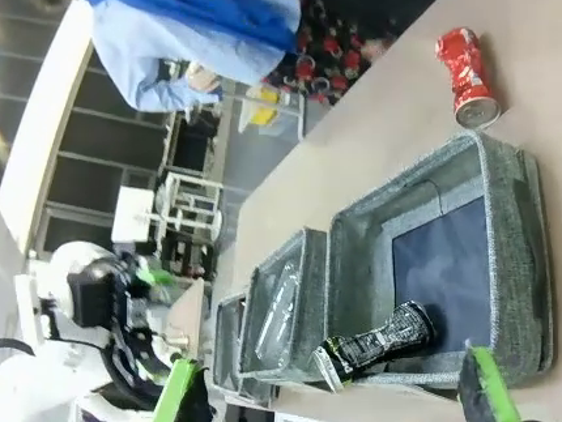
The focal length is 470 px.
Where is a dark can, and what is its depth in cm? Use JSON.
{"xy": [378, 339], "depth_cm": 49.7}
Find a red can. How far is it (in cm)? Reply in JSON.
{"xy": [465, 75], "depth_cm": 49.5}
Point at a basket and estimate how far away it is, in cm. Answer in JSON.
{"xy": [515, 254], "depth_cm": 37.6}
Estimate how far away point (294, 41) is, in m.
1.317
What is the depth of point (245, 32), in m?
1.251
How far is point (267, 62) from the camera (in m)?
1.302
